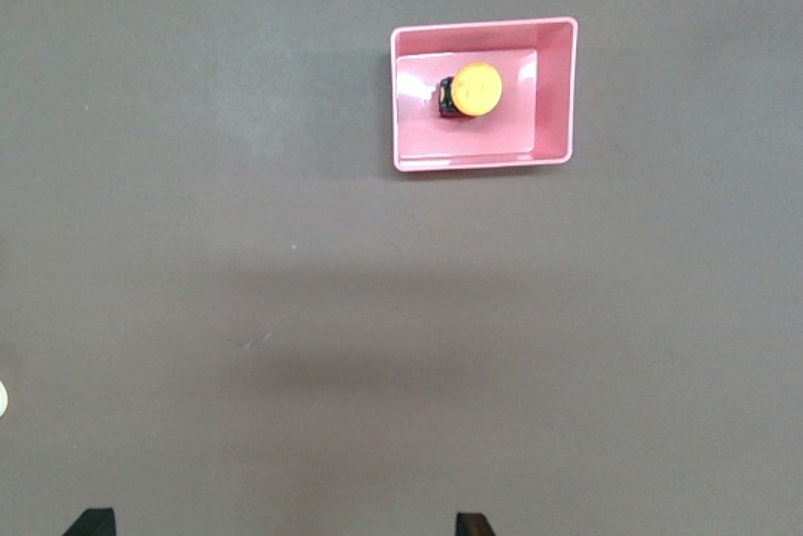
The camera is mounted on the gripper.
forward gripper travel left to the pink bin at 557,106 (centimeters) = 33.9
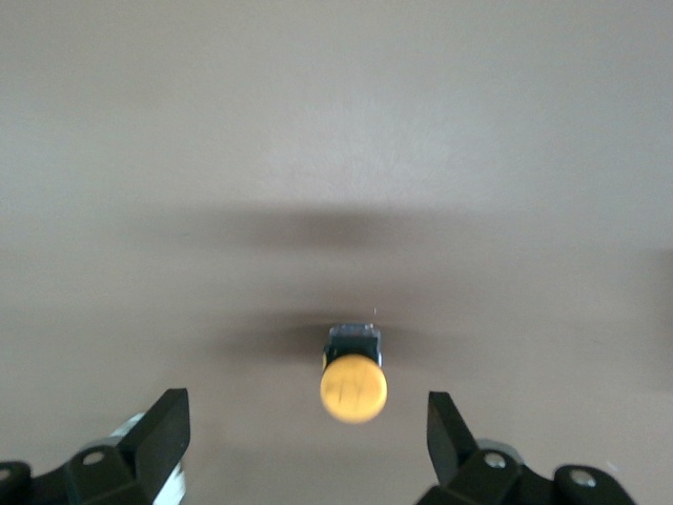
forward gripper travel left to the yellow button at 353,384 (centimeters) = 6.5
